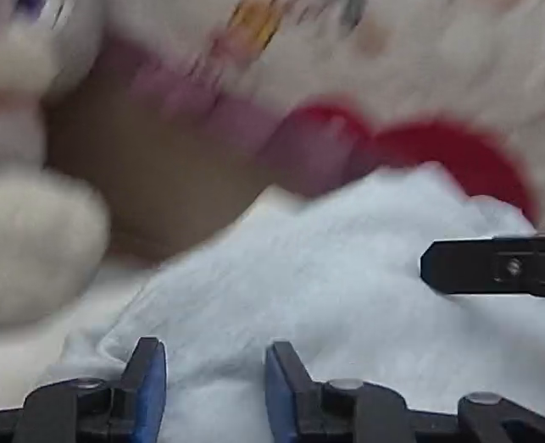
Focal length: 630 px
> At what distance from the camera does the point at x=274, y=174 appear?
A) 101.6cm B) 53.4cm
B
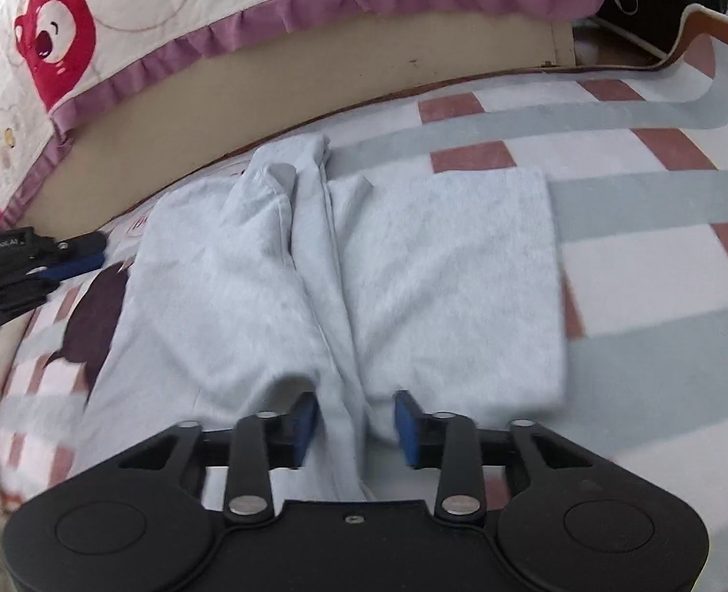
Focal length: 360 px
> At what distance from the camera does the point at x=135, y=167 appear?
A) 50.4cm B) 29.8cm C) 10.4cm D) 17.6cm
A
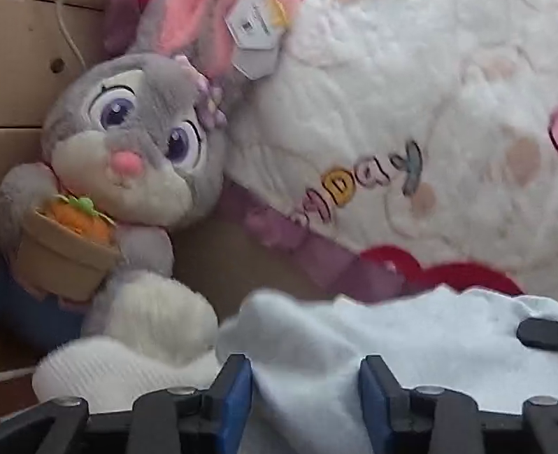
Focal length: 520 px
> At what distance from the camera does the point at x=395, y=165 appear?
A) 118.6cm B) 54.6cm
B
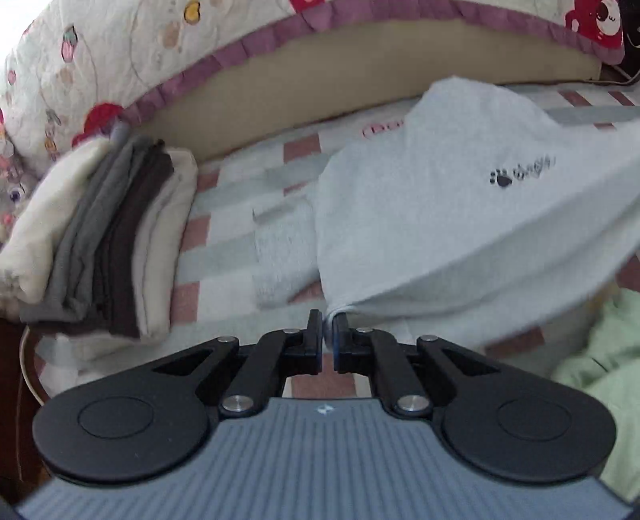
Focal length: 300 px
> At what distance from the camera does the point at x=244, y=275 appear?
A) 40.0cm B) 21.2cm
A
